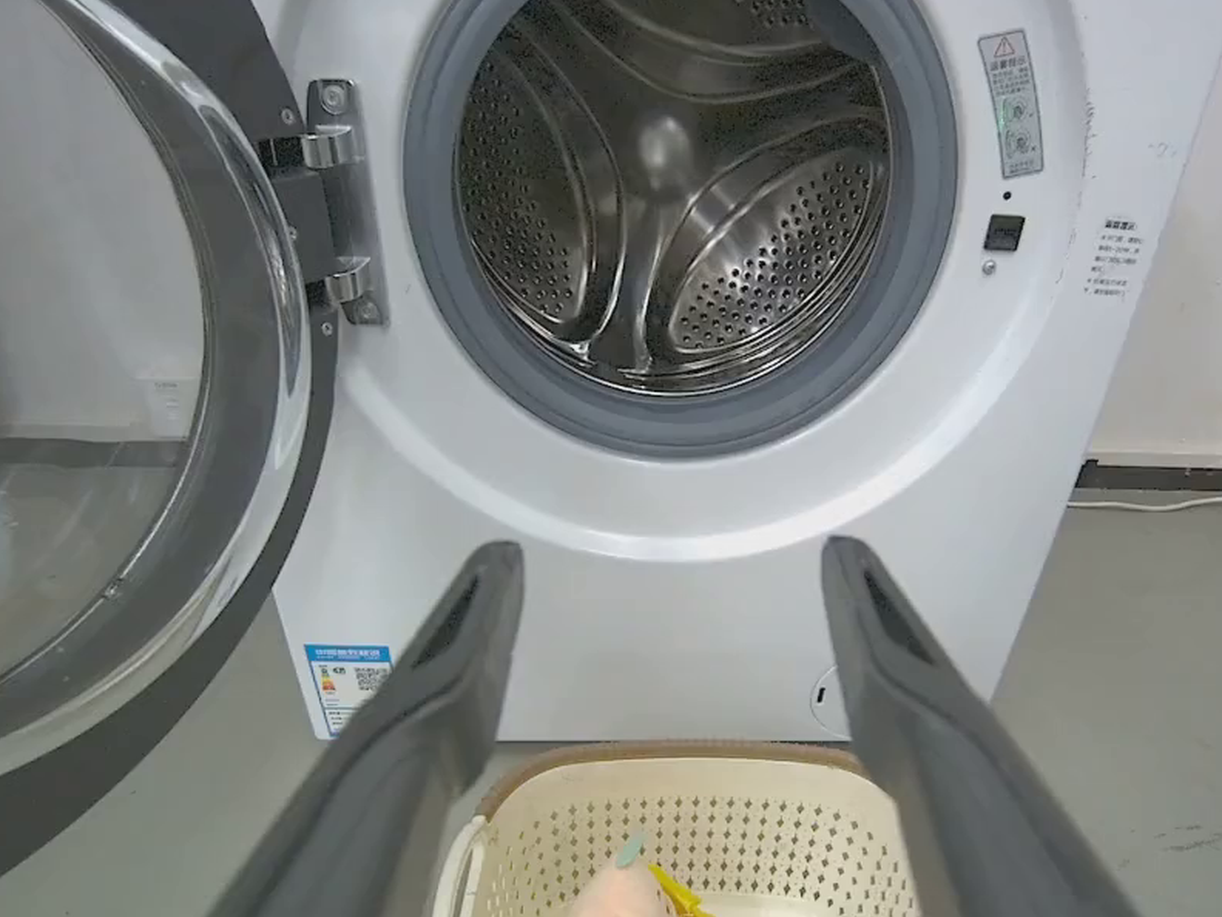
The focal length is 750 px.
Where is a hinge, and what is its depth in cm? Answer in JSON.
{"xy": [317, 161], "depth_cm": 40.9}
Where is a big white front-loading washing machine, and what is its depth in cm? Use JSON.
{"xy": [631, 277], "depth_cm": 84.2}
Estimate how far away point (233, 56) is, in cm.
34.1
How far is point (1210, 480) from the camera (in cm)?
117.4
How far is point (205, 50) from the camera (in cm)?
32.7
